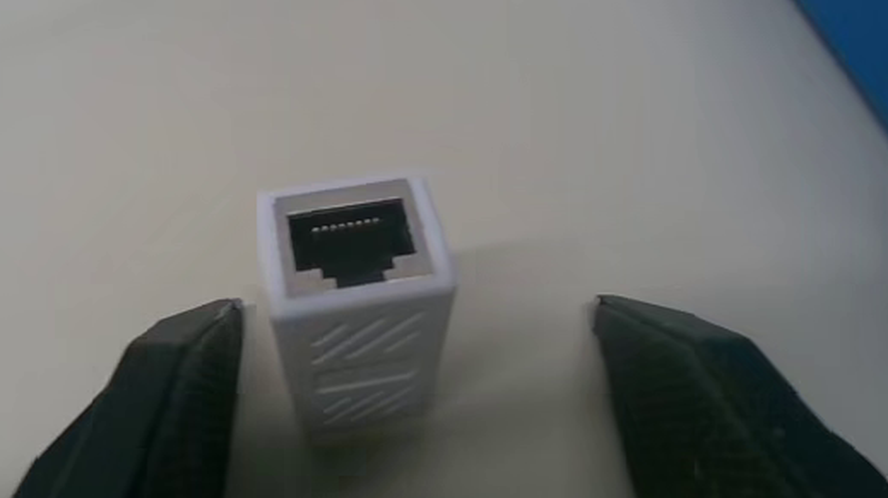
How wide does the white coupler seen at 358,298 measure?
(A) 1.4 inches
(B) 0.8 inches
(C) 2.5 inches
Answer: B
